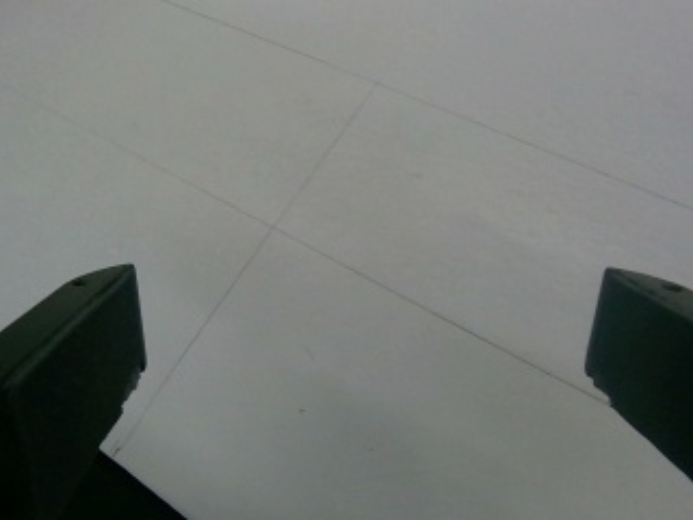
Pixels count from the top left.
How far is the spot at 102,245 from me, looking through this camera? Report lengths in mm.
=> 204 mm.
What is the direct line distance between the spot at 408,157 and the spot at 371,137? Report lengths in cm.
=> Estimated: 2.0 cm.
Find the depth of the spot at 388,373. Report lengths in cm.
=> It's about 18.0 cm away.
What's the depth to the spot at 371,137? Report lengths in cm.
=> The spot at 371,137 sits about 22.2 cm away.
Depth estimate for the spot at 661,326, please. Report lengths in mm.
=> It's about 79 mm away.
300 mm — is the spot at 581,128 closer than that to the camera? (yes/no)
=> Yes
